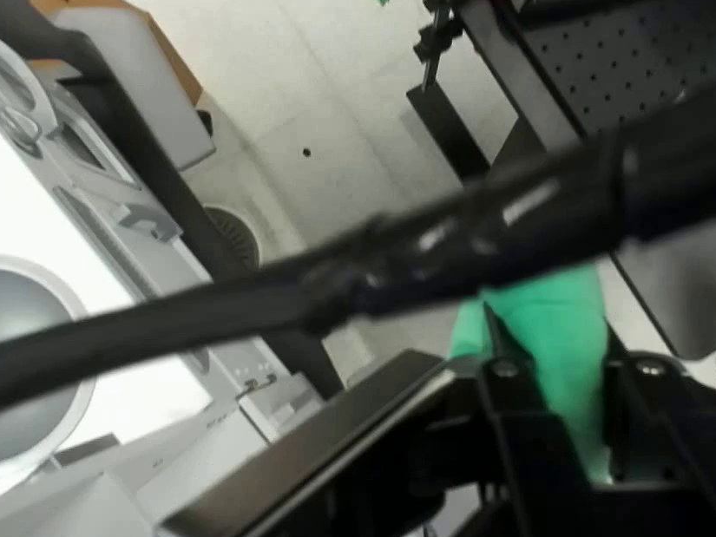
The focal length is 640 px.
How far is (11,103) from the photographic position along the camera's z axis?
580 mm

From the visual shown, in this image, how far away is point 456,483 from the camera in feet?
0.399

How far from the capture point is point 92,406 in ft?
1.587

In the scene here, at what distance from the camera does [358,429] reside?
10.7 centimetres

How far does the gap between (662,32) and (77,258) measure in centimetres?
57.6

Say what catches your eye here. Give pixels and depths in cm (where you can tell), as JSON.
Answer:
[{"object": "green sponge", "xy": [566, 338], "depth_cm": 14.0}, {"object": "dark cable", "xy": [696, 168]}]

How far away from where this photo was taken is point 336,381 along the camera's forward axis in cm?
87.9

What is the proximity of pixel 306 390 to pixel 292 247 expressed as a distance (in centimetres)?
69.6

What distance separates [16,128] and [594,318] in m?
0.523

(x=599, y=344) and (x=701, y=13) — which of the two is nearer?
(x=599, y=344)

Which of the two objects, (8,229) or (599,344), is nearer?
(599,344)

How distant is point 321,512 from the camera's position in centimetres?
9.1

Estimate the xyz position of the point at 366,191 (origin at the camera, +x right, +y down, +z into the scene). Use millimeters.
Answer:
(21, -169, 1404)

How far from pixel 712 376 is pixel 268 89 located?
3.937 ft

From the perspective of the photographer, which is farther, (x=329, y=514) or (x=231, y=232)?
(x=231, y=232)

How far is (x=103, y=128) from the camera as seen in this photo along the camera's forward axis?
37.31 inches

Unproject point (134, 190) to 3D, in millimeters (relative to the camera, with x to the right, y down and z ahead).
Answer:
(-266, -94, 808)

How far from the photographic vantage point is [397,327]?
1375mm
